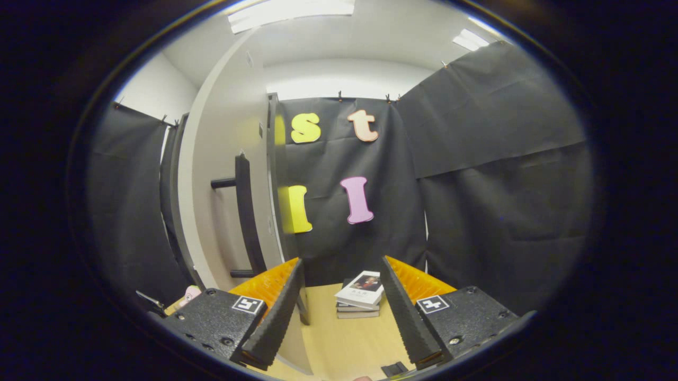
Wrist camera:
### Is the spot at pixel [409, 127] in excess of 160cm from the lens? Return a boolean.
False

### How far apart are the spot at pixel [272, 307] and the spot at pixel [331, 207] in real space, point to point?
Approximately 87.8cm.

### In terms of distance to the camera, which is greater: the spot at pixel [272, 307] or the spot at pixel [442, 145]?
The spot at pixel [442, 145].

### Camera distance of the spot at pixel [455, 203]?
Approximately 75.5cm.

